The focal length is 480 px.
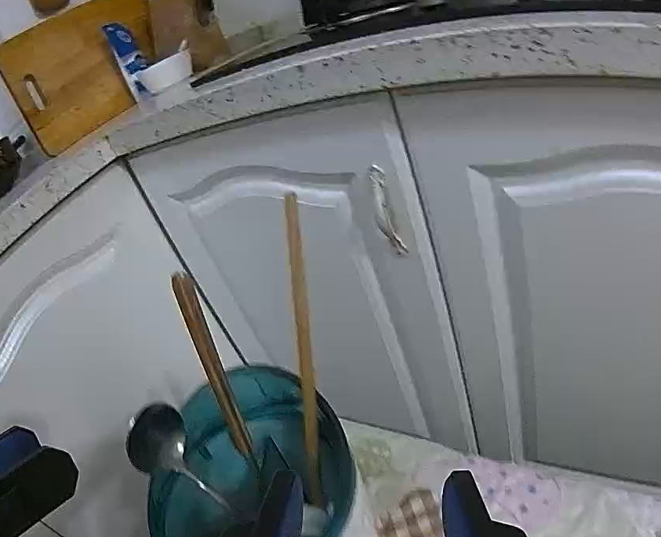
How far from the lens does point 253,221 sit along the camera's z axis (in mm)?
642

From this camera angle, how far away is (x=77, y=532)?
0.61 meters

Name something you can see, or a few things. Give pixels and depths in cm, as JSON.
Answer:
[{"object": "metal spoon", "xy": [157, 435], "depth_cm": 24.4}, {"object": "teal divided utensil holder", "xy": [204, 506], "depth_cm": 25.5}]

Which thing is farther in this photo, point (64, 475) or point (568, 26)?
point (568, 26)

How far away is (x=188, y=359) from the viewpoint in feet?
2.69

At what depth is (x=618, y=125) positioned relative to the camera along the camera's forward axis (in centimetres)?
32.9

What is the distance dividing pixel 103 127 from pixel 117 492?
66.1cm

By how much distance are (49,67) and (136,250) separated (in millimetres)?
486

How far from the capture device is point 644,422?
0.49 metres

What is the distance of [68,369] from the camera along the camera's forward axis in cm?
62.8

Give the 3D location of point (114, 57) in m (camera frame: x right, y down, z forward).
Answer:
(-0.466, -0.477, 0.908)

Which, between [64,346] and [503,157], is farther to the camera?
[64,346]

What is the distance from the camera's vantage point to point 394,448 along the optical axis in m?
0.35

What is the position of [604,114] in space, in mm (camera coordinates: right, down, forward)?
(213, -134, 330)

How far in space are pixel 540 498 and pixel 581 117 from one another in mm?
296

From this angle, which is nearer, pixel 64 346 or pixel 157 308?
pixel 64 346

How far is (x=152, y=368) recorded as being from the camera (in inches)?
29.80

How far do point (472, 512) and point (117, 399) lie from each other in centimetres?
72.6
